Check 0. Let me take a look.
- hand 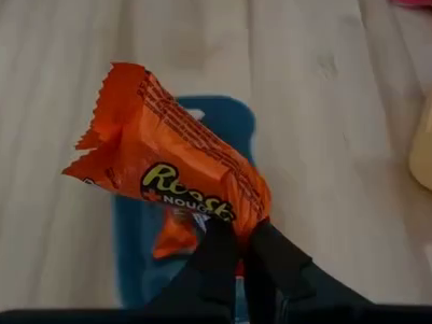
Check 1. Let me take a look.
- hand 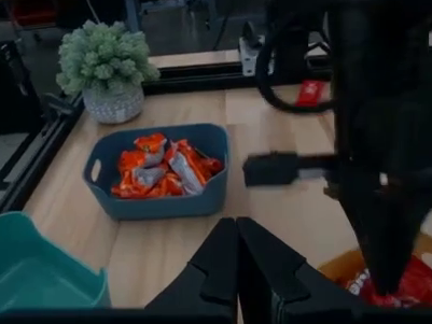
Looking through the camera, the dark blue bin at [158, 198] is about 35 cm away.
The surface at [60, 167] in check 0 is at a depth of 28 cm.
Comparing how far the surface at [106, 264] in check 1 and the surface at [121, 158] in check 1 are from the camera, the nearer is the surface at [106, 264] in check 1.
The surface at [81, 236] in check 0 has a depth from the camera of 25 cm.
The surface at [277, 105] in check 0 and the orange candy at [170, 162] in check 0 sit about 26 cm from each other.
